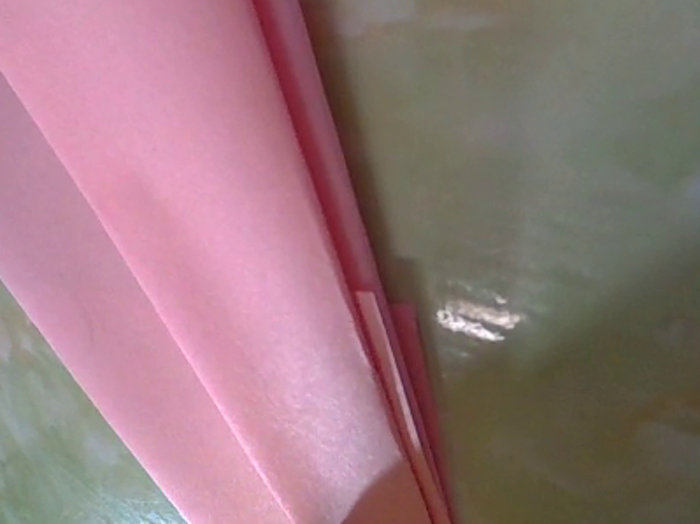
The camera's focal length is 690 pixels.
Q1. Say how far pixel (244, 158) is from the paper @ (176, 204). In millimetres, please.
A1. 16 millimetres

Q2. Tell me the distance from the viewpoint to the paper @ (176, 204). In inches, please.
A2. 3.4 inches

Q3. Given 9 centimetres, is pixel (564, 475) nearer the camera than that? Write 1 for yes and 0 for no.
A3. 1

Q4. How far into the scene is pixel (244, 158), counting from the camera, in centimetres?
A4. 7.3 centimetres

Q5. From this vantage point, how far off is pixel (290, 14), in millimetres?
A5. 64 millimetres

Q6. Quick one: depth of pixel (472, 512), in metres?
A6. 0.070 metres

